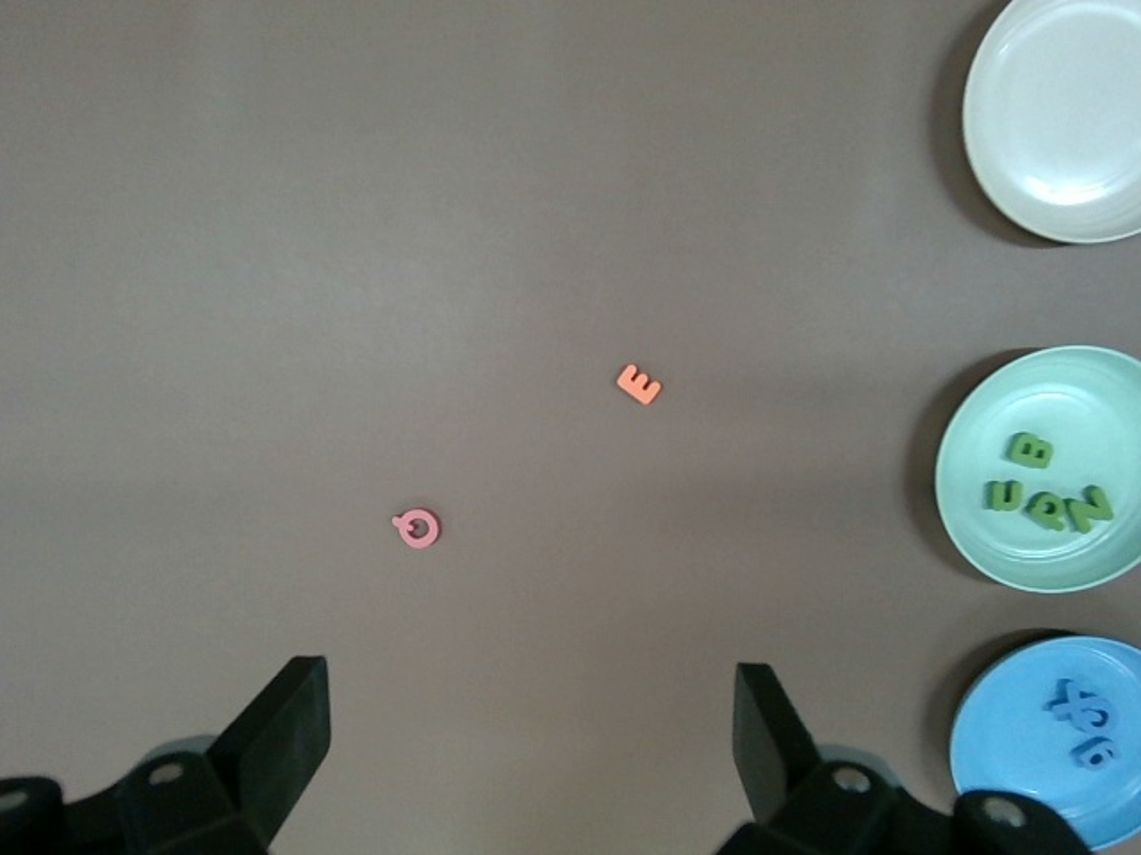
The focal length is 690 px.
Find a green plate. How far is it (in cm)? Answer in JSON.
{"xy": [972, 428], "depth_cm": 55.2}
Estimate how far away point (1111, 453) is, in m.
0.553
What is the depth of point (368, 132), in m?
0.533
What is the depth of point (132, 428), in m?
0.571
